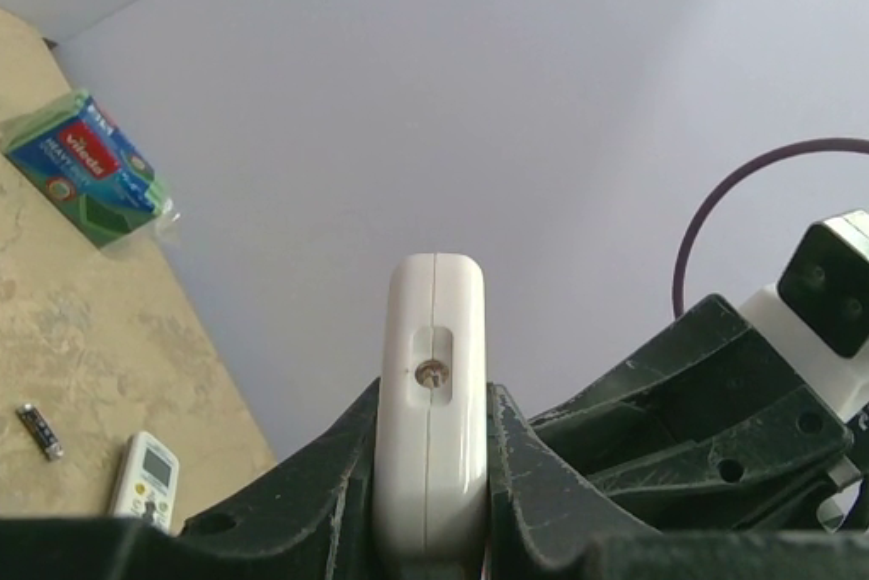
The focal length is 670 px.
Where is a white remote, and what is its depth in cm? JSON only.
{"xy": [145, 494], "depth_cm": 48.8}
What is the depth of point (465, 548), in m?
0.092
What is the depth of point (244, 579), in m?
0.044
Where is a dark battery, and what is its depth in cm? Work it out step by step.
Position in the image: (31, 417)
Edge pixels: (23, 405), (58, 458)
Size in the image = √((58 - 23)² + (458 - 405)²) = 64 px
Real size ≈ 4.3 cm
Depth = focal length · real size / size in the image = 670 · 4.3 / 64 = 45.0 cm
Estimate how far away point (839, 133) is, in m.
0.788
